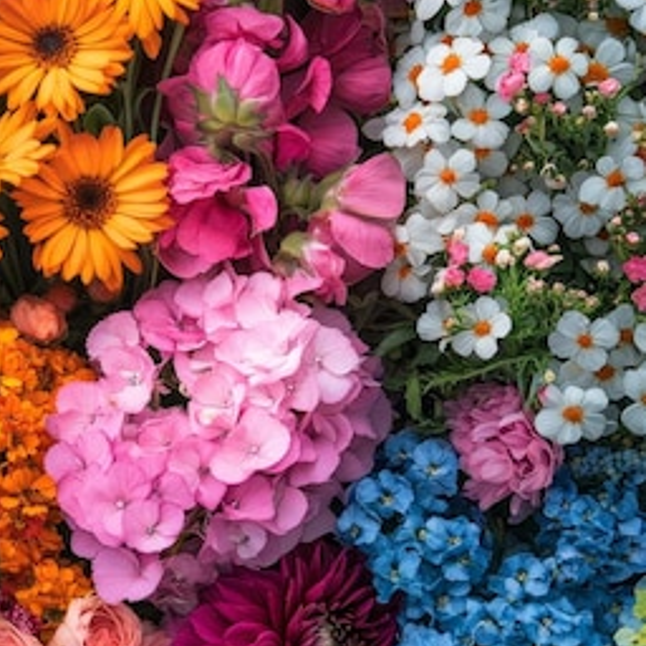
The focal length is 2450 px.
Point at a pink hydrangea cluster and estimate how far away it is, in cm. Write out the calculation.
Position in the image: (210, 432)
Endpoints: (76, 548), (341, 316)
Size in pixels = sqrt((341 - 76)**2 + (548 - 316)**2) = 352 px
Real size ~ 15.0 cm
Depth = focal length * real size / size in pixels = 2450 * 15.0 / 352 = 104.4 cm
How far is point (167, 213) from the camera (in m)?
1.05
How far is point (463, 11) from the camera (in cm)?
102.3
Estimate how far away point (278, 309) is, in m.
1.05
